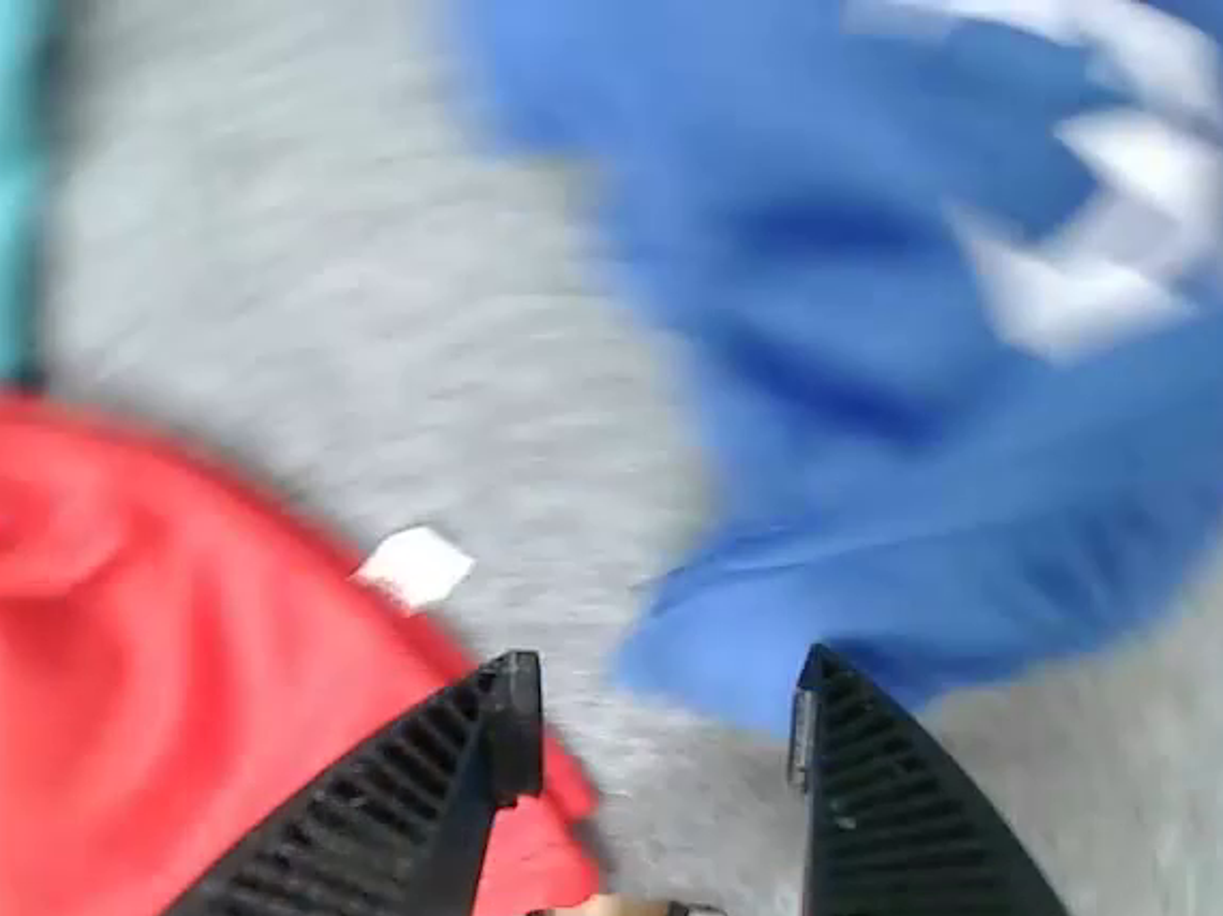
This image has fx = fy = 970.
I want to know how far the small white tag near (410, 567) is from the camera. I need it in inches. around 8.7 in
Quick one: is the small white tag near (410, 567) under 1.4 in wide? yes
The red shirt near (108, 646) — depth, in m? around 0.230 m
